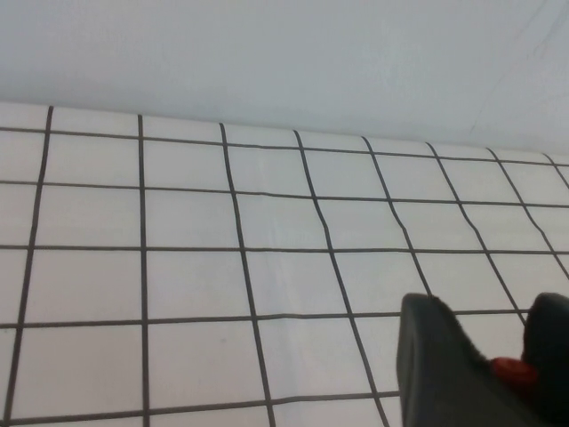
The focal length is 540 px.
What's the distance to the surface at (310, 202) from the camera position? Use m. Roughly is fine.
0.32 m
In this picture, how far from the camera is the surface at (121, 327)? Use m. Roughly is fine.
0.23 m
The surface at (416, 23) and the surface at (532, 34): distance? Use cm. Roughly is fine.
8 cm
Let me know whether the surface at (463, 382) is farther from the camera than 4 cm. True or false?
true
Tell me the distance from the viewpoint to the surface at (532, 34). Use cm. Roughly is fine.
33 cm
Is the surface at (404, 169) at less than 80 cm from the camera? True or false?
true
